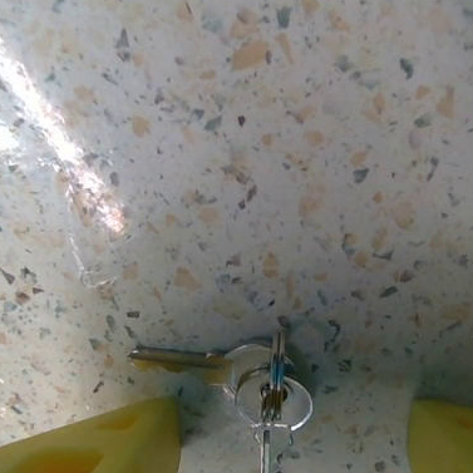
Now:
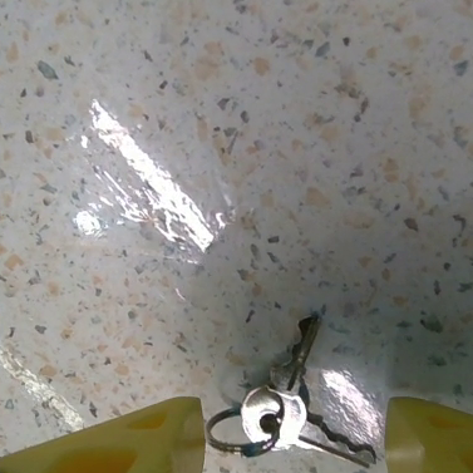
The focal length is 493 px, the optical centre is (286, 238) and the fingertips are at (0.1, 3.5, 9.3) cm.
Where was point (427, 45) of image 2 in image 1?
[328, 144]
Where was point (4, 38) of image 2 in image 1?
out of view
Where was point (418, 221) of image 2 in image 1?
[292, 320]
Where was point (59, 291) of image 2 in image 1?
out of view
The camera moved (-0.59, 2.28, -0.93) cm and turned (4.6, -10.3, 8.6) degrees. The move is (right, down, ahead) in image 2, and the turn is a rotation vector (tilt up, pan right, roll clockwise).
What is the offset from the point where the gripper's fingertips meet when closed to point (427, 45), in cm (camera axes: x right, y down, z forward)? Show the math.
In image 1: (328, 144)
Lens distortion: small
With the camera's turn undone = (328, 144) rotated by (-4.6, 10.3, -8.6) degrees = (406, 170)
Parallax in y = 170 - 45 = 125 px
Pixels from centre = 170 - 238 = -68 px
Depth = (focal length * move down - pixels from centre * move ahead) / parallax = (493 * 2.28 - (-68) * (-0.93)) / 125 = (1124.04 - 63.24) / 125 = 1060.8 / 125 = 8.5 cm
Right of the camera = (x - centre x) * depth / focal length = (427 - 286) * 8.5 / 493 = 2.4 cm
Down from the camera = (y - centre y) * depth / focal length = (45 - 238) * 8.5 / 493 = -3.3 cm
Offset = (right, down, depth) - fingertips = (2.4, -3.3, 8.5) - (0.1, 3.5, 9.3) = (2.3, -6.8, -0.8) cm
Is that point where the fingertips would close? no
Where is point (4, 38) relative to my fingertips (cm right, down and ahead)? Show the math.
In image 1: out of view, so can't triangulate
Depth by eye: about 9.5 cm
Right of the camera = (x - centre x) * depth / focal length = (4 - 286) * 9.5 / 493 = -5.4 cm
Down from the camera = (y - centre y) * depth / focal length = (38 - 238) * 9.5 / 493 = -3.9 cm
Offset = (right, down, depth) - fingertips = (-5.4, -3.9, 9.5) - (0.1, 3.5, 9.3) = (-5.5, -7.4, 0.2) cm
Is that point where the fingertips would close? no
